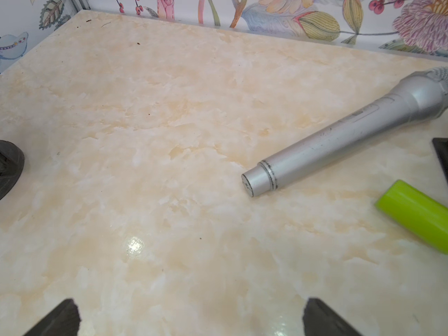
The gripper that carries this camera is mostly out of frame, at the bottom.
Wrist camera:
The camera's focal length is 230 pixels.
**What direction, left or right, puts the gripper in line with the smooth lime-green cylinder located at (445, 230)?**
Right.

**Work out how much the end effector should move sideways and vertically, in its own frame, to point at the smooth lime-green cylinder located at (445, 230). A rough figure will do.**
Right by 20 cm / down by 3 cm.

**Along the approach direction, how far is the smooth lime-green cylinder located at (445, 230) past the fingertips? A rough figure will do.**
9 cm.

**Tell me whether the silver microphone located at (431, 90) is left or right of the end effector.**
Right.

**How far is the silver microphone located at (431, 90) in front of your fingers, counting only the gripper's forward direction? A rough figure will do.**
19 cm.

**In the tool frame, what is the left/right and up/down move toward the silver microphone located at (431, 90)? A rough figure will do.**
Right by 24 cm / up by 6 cm.

